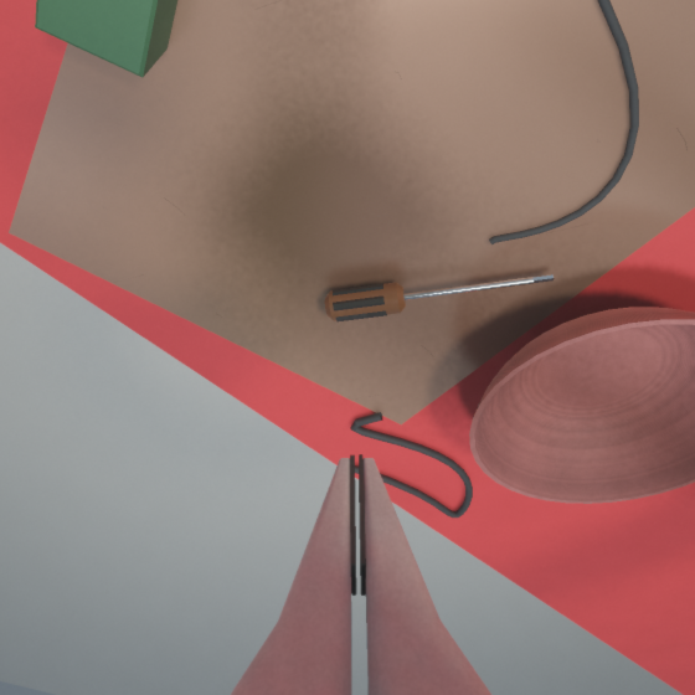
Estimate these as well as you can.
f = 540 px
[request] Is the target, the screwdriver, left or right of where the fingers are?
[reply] right
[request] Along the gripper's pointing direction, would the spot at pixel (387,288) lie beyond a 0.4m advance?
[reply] no
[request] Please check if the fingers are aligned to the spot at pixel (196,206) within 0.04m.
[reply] no
